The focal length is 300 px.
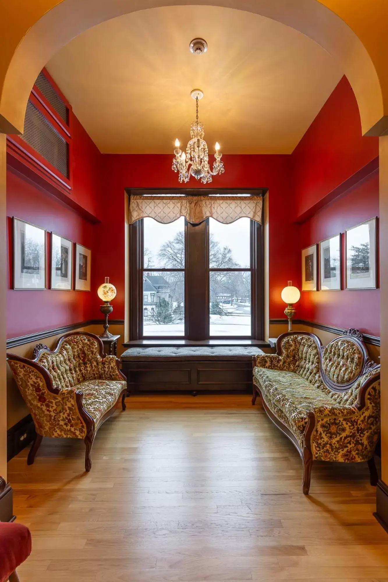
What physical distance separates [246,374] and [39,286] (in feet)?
9.78

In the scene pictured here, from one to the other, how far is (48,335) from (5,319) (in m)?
1.58

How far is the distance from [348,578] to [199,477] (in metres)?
1.14

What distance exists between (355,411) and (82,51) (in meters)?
3.95

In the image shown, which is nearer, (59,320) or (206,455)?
(206,455)

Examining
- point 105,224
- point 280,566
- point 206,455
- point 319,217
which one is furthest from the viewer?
point 105,224

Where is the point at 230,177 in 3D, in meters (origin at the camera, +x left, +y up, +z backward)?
(-0.61, 1.86, -4.91)

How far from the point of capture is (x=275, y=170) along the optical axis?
4.94 metres

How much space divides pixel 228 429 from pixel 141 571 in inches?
70.3

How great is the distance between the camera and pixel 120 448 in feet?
9.37

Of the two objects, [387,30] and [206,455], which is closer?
[387,30]

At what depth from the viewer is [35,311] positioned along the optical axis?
317cm

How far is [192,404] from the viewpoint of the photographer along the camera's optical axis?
403 centimetres

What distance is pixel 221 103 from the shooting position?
3.63 m

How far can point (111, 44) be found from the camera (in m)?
2.76

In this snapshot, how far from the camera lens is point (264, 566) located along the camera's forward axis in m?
1.64

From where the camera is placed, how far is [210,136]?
440cm

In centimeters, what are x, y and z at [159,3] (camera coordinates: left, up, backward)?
(23, 189, -196)

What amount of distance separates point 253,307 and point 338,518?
11.8 feet

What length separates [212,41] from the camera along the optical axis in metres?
2.73

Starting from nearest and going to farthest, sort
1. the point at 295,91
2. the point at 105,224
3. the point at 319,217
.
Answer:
the point at 295,91 → the point at 319,217 → the point at 105,224

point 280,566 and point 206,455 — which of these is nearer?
point 280,566

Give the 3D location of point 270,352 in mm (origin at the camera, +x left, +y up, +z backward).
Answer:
(-1238, -1000, -4855)
